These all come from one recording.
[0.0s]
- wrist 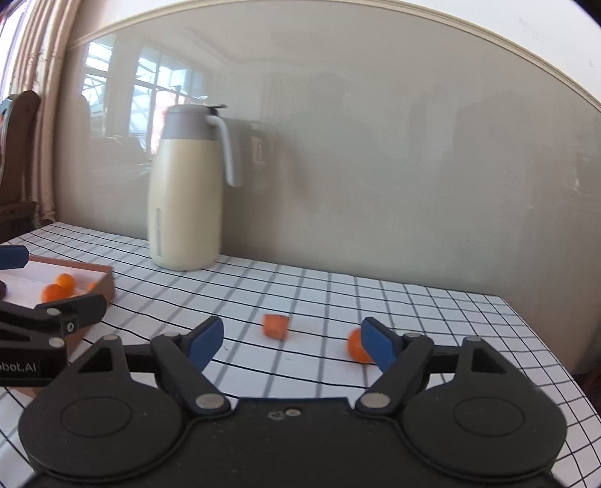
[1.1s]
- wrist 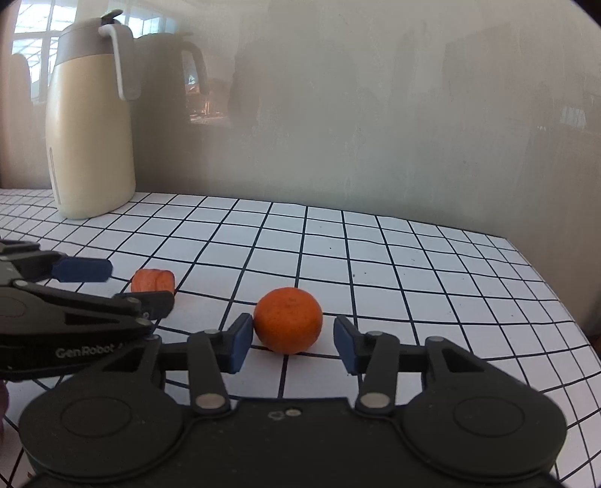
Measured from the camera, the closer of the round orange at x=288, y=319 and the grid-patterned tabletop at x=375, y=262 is the round orange.
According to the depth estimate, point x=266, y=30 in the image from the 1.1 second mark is 288mm from the camera.
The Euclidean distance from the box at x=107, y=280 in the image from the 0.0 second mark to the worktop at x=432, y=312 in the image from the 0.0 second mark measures 489mm.
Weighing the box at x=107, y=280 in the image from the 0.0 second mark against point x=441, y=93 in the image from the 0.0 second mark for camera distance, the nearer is the box at x=107, y=280 in the image from the 0.0 second mark.
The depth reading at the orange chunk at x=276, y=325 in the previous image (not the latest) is 311mm.
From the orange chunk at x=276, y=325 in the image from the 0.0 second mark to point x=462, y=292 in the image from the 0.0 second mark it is 410mm.
